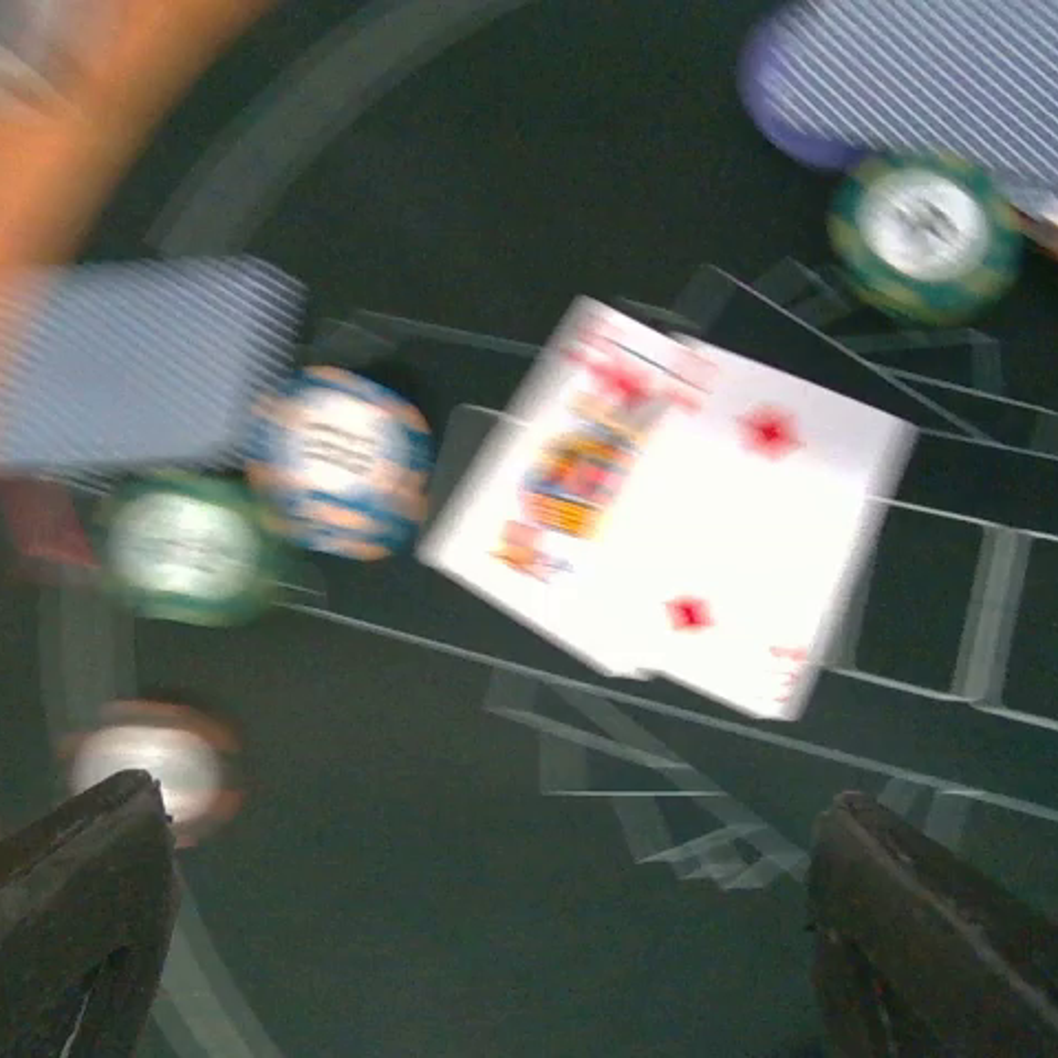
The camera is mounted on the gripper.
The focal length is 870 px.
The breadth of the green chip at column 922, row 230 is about 4.4 cm.
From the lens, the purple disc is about 23.8 cm away.
